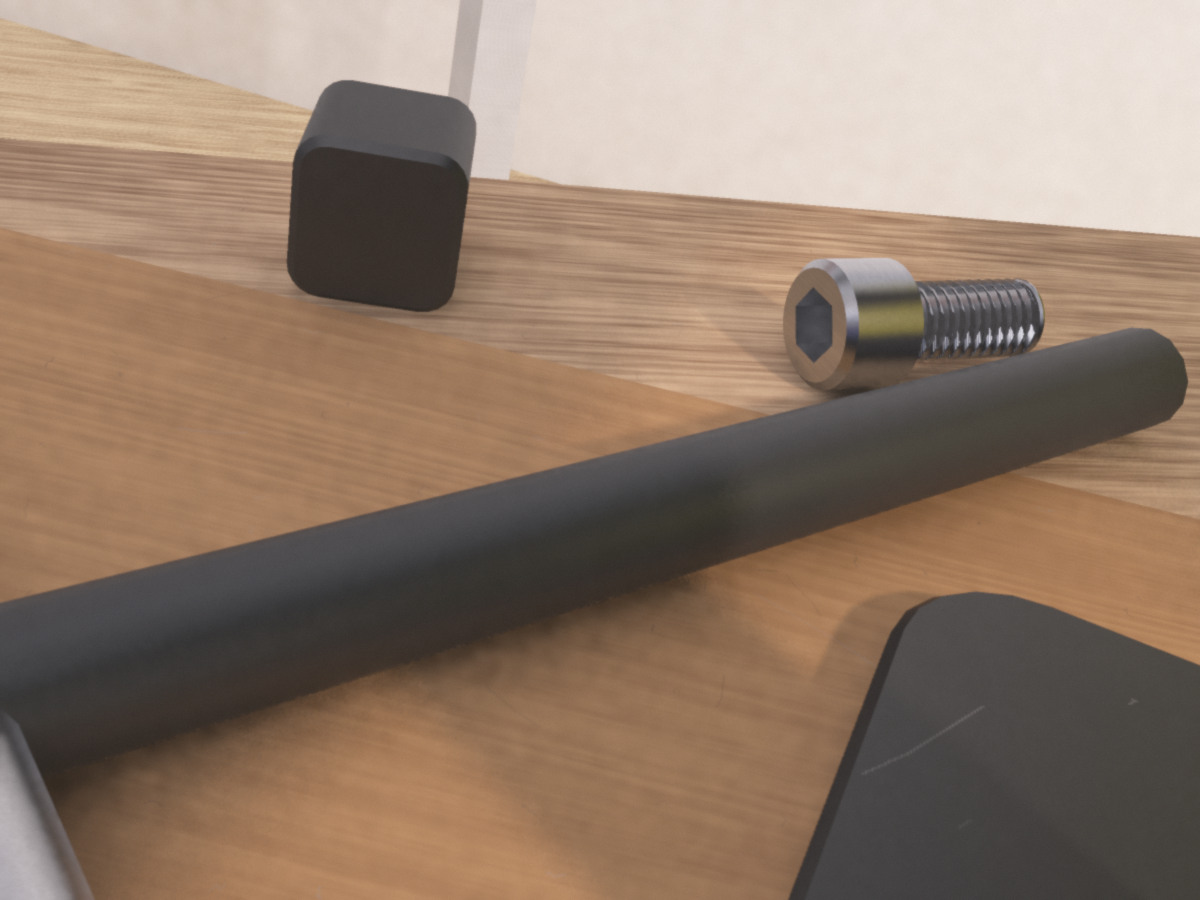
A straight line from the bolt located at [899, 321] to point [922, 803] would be 13.6 centimetres long.
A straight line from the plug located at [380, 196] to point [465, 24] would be 162.9 centimetres long.
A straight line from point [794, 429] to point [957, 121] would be 223.2 centimetres long.
